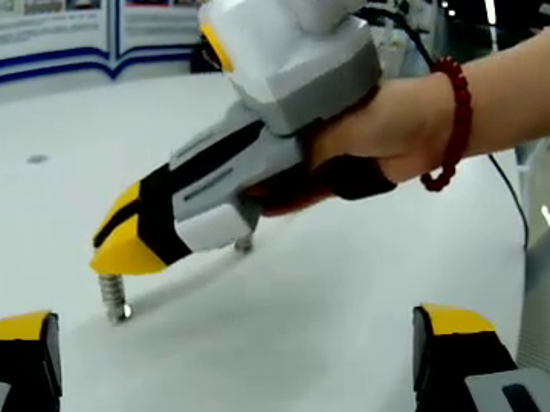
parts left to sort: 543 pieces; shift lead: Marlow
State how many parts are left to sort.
543 pieces
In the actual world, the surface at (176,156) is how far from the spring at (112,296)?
The vector from the surface at (176,156) to the spring at (112,296) has a length of 4.0 inches.
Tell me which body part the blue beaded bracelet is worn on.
The bracelet is on a wrist, but it is dark red rather than blue.
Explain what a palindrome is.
A palindrome is a word or phrase that reads the same forwards and backwards.
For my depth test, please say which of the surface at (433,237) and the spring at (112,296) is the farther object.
Of the two, the surface at (433,237) and the spring at (112,296), the farther is the surface at (433,237).
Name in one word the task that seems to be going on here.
Grasping
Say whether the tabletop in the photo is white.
Yes, it's white.
